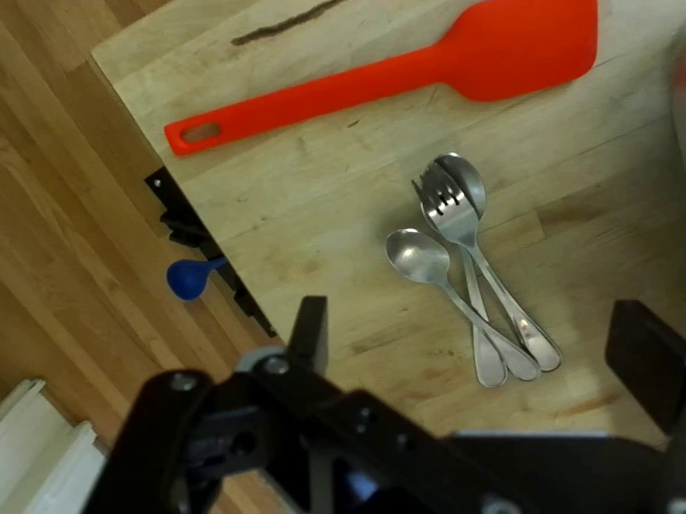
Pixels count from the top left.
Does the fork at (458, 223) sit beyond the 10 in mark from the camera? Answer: yes
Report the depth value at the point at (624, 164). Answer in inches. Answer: 12.7
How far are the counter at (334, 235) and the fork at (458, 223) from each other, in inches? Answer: 3.3
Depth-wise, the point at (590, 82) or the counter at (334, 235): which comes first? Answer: point at (590, 82)
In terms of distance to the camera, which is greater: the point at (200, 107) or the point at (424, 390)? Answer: point at (424, 390)
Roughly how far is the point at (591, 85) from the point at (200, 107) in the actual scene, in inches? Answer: 9.2
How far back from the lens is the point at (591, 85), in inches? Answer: 12.0
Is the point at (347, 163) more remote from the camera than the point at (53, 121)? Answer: no
